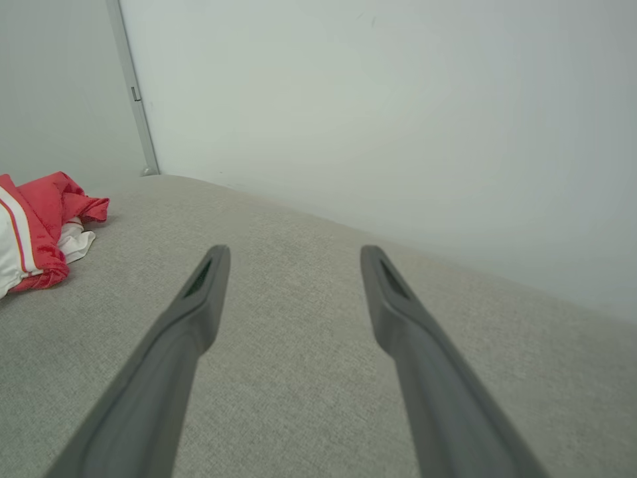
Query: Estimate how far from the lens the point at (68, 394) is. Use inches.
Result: 8.5 in.
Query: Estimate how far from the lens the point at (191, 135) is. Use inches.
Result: 31.6 in.
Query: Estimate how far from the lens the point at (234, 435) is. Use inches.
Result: 7.9 in.
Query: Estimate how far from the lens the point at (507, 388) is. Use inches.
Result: 9.6 in.
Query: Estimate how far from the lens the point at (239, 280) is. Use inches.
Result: 12.8 in.
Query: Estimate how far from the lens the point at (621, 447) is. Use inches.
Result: 8.3 in.
